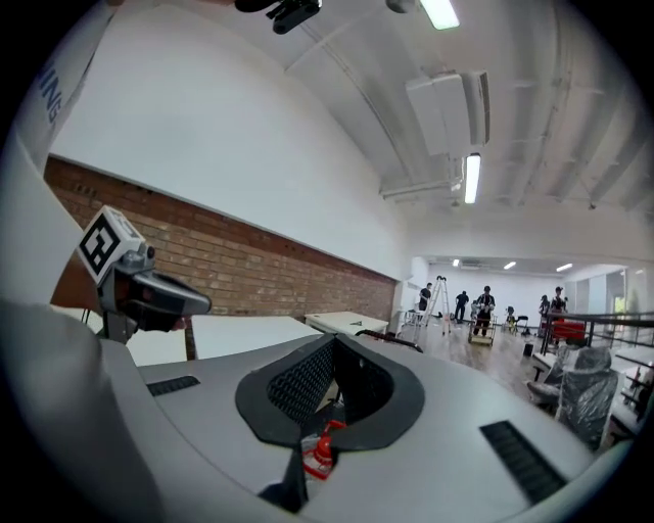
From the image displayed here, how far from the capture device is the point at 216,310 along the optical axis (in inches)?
34.77

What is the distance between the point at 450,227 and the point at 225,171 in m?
4.216

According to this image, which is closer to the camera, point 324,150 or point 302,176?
point 302,176

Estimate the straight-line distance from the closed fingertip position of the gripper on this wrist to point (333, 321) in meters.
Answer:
1.433

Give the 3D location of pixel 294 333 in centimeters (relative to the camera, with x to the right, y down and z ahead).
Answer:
(-26.0, 49.2, 96.6)

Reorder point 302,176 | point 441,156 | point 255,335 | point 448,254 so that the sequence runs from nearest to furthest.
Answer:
point 255,335 < point 302,176 < point 441,156 < point 448,254

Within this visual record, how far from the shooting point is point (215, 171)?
728mm

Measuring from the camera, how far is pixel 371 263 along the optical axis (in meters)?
2.271

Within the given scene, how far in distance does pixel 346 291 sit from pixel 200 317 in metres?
1.646

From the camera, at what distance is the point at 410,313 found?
3.056 m

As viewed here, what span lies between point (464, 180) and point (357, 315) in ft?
8.316

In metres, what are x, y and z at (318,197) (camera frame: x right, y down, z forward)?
(-0.144, -0.601, 1.401)

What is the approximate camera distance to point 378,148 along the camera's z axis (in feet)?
6.387

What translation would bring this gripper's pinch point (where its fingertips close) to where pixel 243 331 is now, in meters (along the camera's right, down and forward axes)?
(-0.528, 0.369, 0.689)

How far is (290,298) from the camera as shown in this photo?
1.373m

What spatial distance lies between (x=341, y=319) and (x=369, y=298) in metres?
1.139

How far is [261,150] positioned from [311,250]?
0.986m

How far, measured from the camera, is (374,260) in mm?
2351

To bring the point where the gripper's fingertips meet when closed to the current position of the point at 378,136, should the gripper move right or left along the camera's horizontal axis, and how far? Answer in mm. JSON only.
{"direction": "right", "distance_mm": 627}

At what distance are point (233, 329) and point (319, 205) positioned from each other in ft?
4.004

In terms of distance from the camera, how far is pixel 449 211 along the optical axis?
3201mm

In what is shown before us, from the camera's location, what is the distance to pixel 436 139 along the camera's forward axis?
120.7cm

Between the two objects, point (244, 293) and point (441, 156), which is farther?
point (441, 156)

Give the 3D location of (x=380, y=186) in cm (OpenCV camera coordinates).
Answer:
(83.8, -132.2, 252.3)

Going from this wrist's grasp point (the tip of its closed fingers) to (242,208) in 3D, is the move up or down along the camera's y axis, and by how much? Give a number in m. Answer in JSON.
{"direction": "up", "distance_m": 0.392}

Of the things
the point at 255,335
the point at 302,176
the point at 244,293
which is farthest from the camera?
the point at 302,176

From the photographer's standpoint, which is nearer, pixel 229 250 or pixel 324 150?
pixel 229 250
